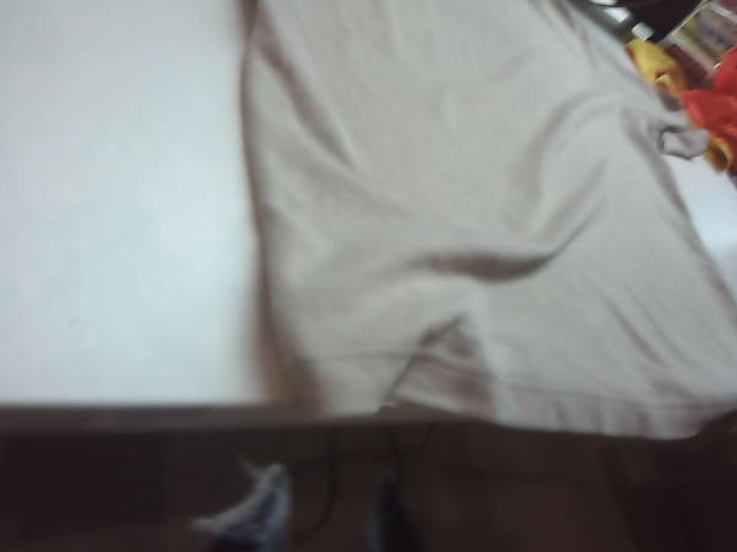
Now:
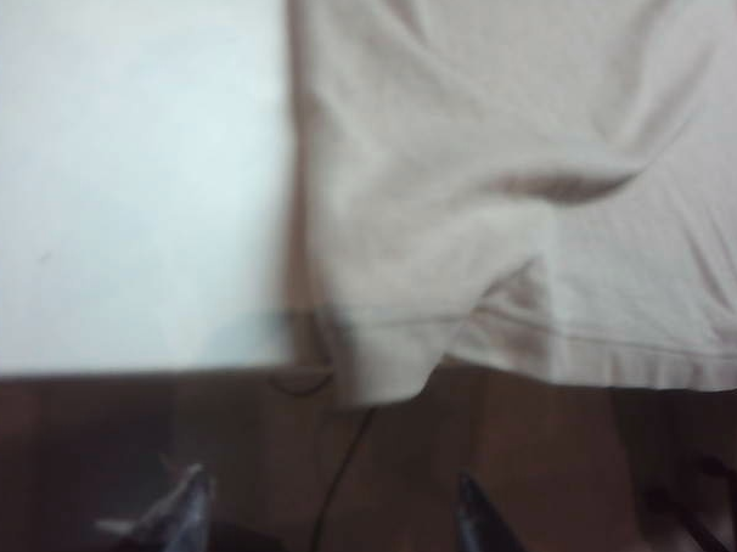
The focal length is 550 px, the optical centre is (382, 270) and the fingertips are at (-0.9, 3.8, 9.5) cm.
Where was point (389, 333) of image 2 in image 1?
[342, 364]
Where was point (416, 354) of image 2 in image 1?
[367, 381]
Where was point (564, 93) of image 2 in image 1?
[476, 199]
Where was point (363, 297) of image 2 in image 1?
[318, 339]
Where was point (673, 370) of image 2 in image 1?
[618, 418]
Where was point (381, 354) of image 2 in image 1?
[337, 379]
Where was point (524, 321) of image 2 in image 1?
[464, 369]
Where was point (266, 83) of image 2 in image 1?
[234, 203]
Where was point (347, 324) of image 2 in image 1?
[306, 358]
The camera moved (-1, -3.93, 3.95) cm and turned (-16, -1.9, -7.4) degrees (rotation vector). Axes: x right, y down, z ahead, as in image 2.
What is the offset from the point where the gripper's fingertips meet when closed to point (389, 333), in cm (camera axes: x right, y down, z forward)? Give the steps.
Same point in image 1: (342, 364)
Lens distortion: small
Without the rotation = (342, 364) rotated by (16, 1.9, 7.4) degrees = (359, 205)
Parallax in y = 205 − 333 = -128 px
Pixels from centre = 205 − 270 = -65 px
Depth = (focal length × move down − pixels from centre × move ahead) ÷ parallax = (550 × (-3.93) − (-65) × 3.95) ÷ (-128) = (-2161.5 − (-256.75)) ÷ (-128) = -1904.75 ÷ (-128) = 14.9 cm
Right of the camera = (x − centre x) × depth ÷ focal length = (389 − 382) × 14.9 ÷ 550 = 0.2 cm
Down from the camera = (y − centre y) × depth ÷ focal length = (333 − 270) × 14.9 ÷ 550 = 1.7 cm
Offset = (right, down, depth) − fingertips = (0.2, 1.7, 14.9) − (-0.9, 3.8, 9.5) = (1.1, -2.1, 5.4) cm
Between the fingers? no
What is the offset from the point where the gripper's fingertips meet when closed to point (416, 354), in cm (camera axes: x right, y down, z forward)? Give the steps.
Same point in image 1: (367, 381)
Lens distortion: small
Without the rotation = (367, 381) rotated by (16, 1.9, 7.4) degrees = (381, 225)
Parallax in y = 225 − 354 = -129 px
Pixels from centre = 225 − 270 = -45 px
Depth = (focal length × move down − pixels from centre × move ahead) ÷ parallax = (550 × (-3.93) − (-45) × 3.95) ÷ (-129) = (-2161.5 − (-177.75)) ÷ (-129) = -1983.75 ÷ (-129) = 15.4 cm
Right of the camera = (x − centre x) × depth ÷ focal length = (416 − 382) × 15.4 ÷ 550 = 1.0 cm
Down from the camera = (y − centre y) × depth ÷ focal length = (354 − 270) × 15.4 ÷ 550 = 2.4 cm
Offset = (right, down, depth) − fingertips = (1.0, 2.4, 15.4) − (-0.9, 3.8, 9.5) = (1.9, -1.4, 5.9) cm
Between the fingers? no
